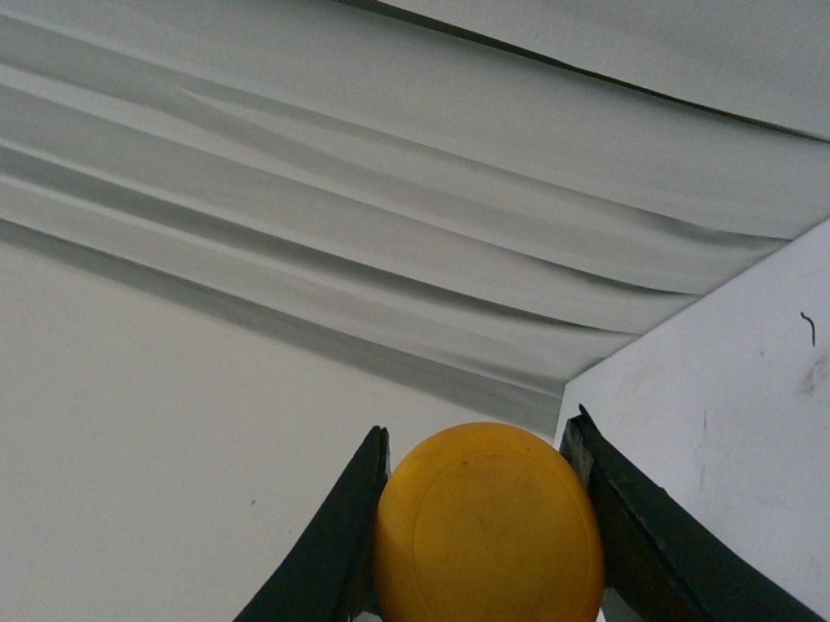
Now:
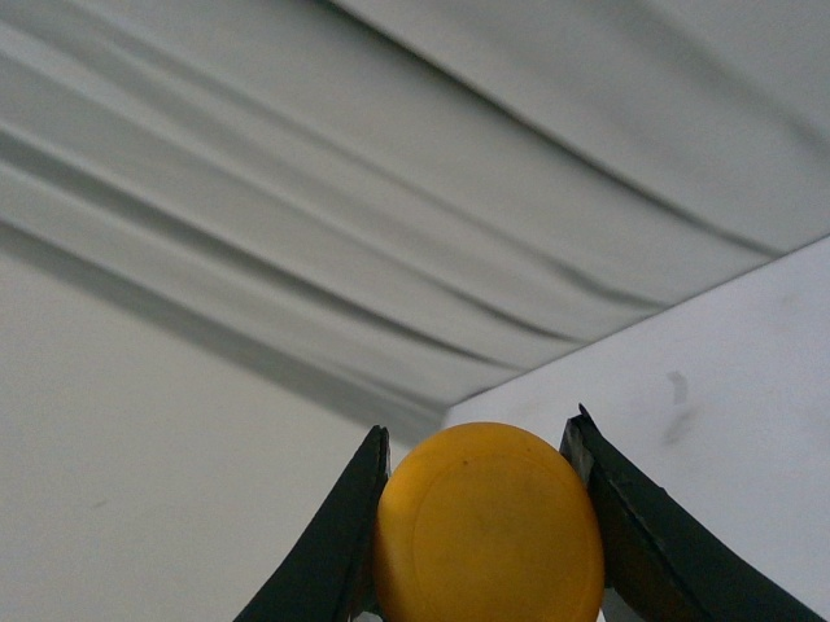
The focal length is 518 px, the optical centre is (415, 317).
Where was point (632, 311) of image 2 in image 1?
[748, 252]
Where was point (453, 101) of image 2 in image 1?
[502, 69]
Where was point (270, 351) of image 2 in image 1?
[380, 349]
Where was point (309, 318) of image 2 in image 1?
[409, 311]
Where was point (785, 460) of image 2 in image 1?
out of view
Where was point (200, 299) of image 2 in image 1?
[309, 309]
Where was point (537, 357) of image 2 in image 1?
[648, 318]
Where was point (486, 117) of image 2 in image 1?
[540, 77]
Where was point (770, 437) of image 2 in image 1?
out of view
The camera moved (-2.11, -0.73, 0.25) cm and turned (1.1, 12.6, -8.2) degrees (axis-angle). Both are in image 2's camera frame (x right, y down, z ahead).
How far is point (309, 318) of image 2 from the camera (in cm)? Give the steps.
Same point in image 1: (409, 311)
Lens distortion: small
Corrected for the turn = (409, 311) rotated by (-1.1, -12.6, 8.2) degrees = (294, 312)
Disparity in x = 294 - 309 = -15 px
Pixels from centre = 294 - 415 = -121 px
Depth = (focal length * move right - pixels from centre * move ahead) / disparity = (518 * (-2.11) - (-121) * 0.25) / (-15) = (-1092.98 - (-30.25)) / (-15) = -1062.73 / (-15) = 70.8 cm
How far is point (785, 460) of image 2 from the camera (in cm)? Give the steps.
Same point in image 1: out of view, so can't triangulate
Estimated depth ~ 32.5 cm
